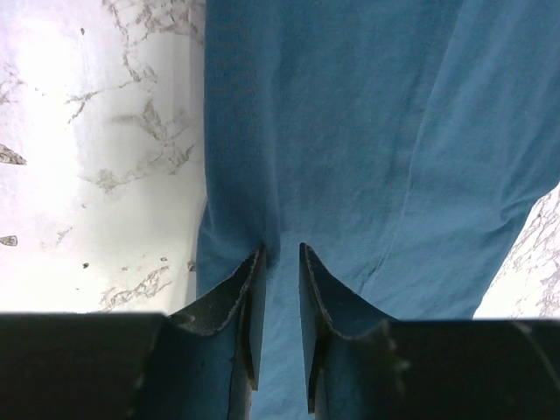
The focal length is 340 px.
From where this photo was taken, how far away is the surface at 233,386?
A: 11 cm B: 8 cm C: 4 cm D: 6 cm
B

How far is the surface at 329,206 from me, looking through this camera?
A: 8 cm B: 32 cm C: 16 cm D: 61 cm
C

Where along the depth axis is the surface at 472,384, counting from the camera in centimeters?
3 cm

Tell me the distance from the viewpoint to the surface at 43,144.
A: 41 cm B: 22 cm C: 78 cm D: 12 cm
D

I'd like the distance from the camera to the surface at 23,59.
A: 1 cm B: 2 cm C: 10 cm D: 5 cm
C

